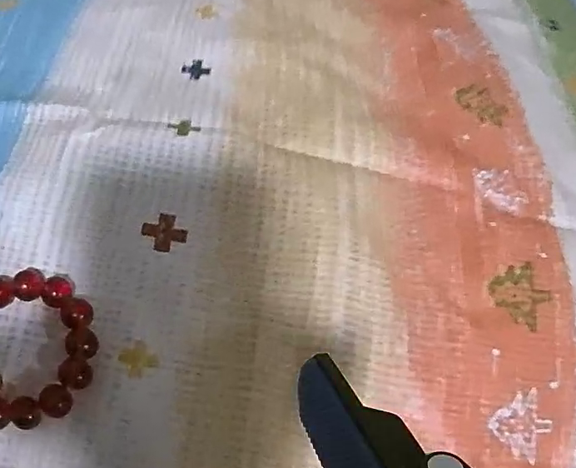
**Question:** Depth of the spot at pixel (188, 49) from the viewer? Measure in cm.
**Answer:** About 28.9cm

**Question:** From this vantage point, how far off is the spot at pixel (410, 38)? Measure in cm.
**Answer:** About 34.9cm

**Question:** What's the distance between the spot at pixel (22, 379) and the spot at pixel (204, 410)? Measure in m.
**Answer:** About 0.073m

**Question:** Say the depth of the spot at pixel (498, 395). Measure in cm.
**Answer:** About 22.7cm

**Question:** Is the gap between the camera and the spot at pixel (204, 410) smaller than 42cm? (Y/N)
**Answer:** Y

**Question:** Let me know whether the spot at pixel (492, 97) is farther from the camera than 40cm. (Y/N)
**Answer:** N

